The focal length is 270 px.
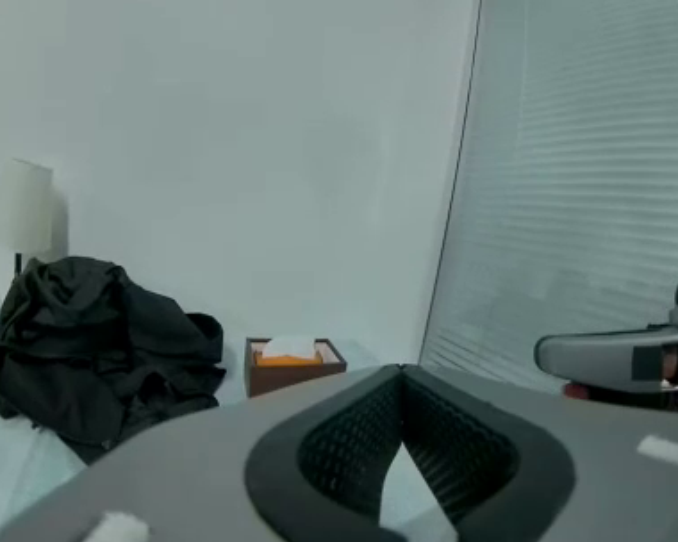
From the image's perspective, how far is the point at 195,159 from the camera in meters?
0.645

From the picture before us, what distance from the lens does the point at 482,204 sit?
547mm

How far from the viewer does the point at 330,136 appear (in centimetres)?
77.1

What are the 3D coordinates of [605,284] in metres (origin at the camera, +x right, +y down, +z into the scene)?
(0.434, 0.036, 0.310)

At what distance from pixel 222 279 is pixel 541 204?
795mm

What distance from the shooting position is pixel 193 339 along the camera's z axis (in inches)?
20.71

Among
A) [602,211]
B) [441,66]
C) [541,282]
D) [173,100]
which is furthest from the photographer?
[441,66]

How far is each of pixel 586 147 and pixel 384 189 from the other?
0.624 m

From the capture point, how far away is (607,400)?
0.101 metres

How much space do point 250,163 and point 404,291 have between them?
21.86 inches

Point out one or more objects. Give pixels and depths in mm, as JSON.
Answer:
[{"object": "box", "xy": [295, 364], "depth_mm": 548}]

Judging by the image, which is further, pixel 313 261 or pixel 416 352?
pixel 313 261

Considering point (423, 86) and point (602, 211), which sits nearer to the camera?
point (602, 211)

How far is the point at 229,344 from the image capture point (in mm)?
774

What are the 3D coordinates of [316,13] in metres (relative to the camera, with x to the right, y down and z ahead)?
(-0.120, -0.795, 0.644)

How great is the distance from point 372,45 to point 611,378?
1056 mm

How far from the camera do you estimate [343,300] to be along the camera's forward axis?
35.58 inches

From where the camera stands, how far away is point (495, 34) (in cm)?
49.7
